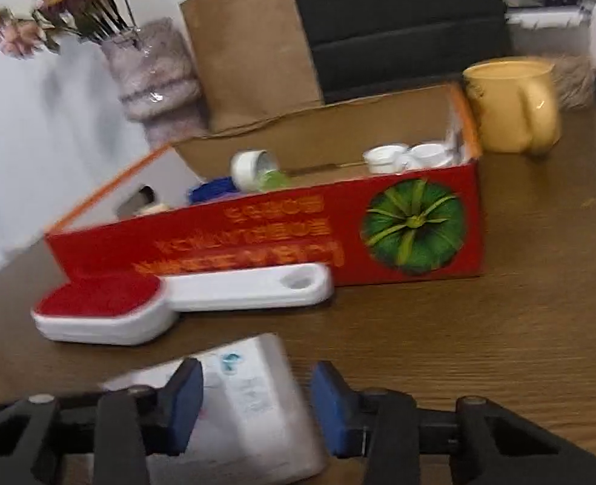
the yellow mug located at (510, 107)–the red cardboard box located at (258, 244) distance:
276 mm
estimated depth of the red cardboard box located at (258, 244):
275 mm
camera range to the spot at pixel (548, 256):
248 mm
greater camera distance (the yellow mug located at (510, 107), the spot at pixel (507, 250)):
The yellow mug located at (510, 107)
